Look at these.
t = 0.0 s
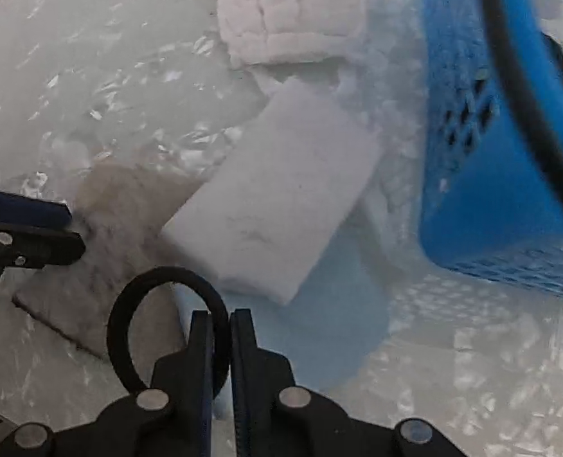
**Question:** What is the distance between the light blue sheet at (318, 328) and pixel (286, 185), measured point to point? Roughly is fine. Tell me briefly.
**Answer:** Around 7 cm, point to point.

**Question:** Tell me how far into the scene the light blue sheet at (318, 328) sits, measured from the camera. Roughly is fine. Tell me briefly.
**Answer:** 18 cm or so.

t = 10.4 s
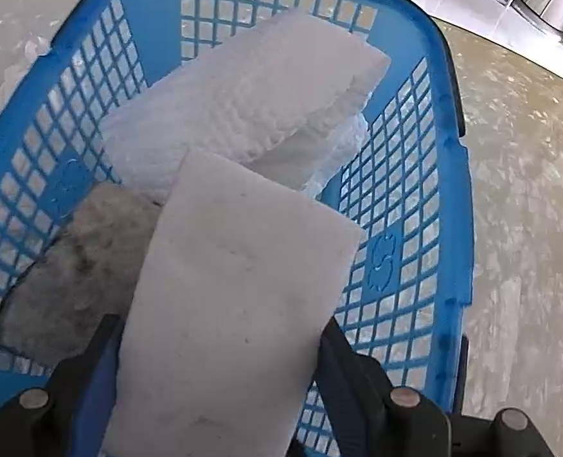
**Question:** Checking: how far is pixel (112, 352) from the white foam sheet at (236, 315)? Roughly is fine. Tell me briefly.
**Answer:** approx 4 cm

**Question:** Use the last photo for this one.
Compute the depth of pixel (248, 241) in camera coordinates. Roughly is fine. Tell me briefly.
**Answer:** 11 cm, roughly.

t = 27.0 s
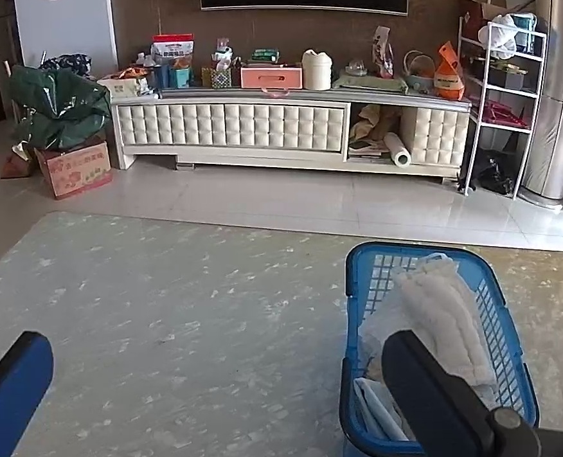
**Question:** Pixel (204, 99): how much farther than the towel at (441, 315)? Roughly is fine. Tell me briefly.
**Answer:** It's 119 cm farther away.

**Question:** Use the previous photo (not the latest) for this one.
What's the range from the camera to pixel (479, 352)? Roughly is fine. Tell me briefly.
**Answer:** The camera is 28 cm from pixel (479, 352).

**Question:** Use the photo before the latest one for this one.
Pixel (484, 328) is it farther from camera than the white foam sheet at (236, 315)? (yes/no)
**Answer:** Yes.

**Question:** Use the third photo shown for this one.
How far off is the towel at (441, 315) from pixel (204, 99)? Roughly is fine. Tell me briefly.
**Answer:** That's roughly 142 cm.

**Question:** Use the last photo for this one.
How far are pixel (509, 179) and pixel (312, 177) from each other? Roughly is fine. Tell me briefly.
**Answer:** My estimate is 97 cm.

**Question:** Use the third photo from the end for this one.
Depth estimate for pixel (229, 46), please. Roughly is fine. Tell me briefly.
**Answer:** Maybe 21 cm.

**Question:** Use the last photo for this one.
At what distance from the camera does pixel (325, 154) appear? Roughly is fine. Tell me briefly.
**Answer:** Depth: 170 cm.

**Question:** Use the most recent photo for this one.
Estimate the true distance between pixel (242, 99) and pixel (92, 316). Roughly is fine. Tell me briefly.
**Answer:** Roughly 125 cm in a straight line.

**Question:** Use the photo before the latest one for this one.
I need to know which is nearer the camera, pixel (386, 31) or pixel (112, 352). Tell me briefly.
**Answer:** The closer one is pixel (112, 352).

